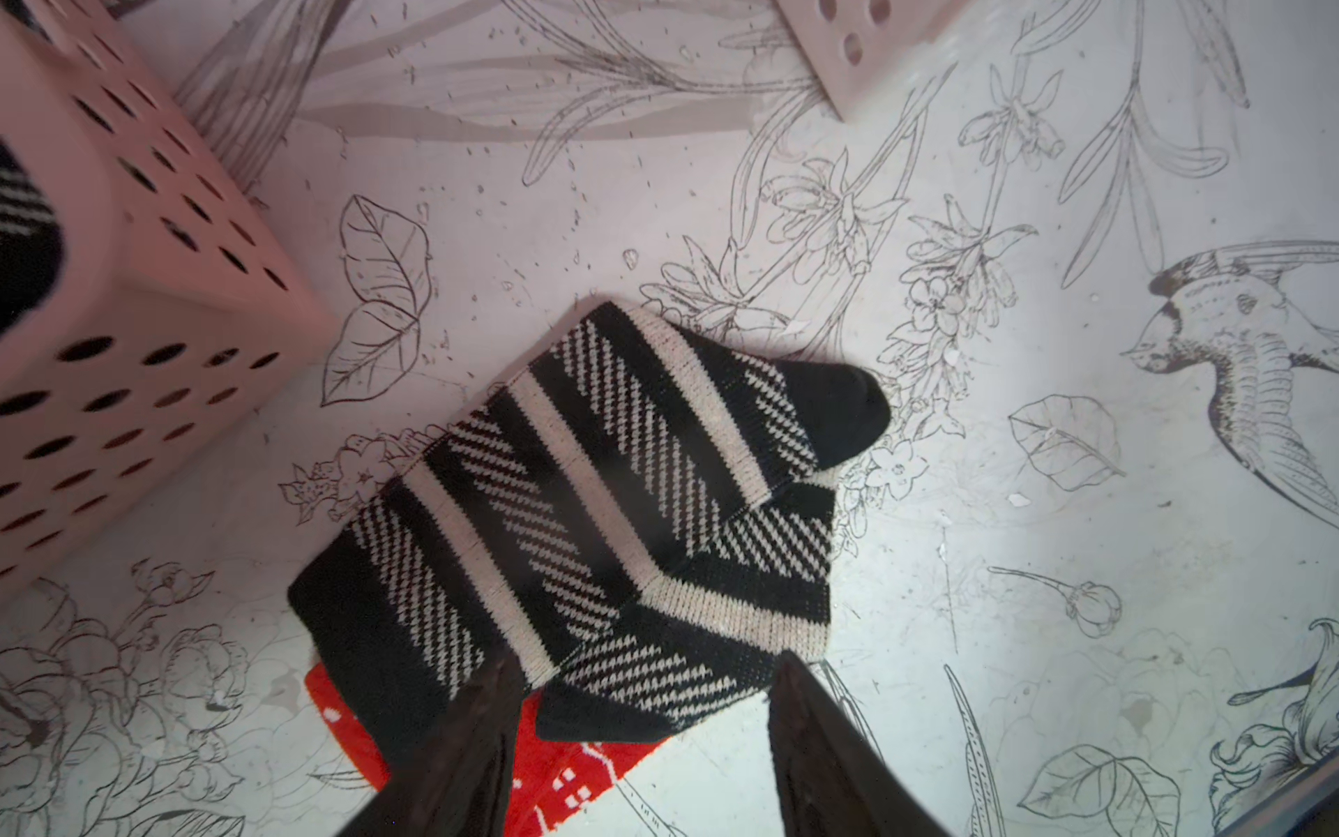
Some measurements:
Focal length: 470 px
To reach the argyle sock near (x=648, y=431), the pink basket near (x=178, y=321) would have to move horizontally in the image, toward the right.
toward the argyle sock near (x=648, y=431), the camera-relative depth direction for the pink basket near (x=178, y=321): farther
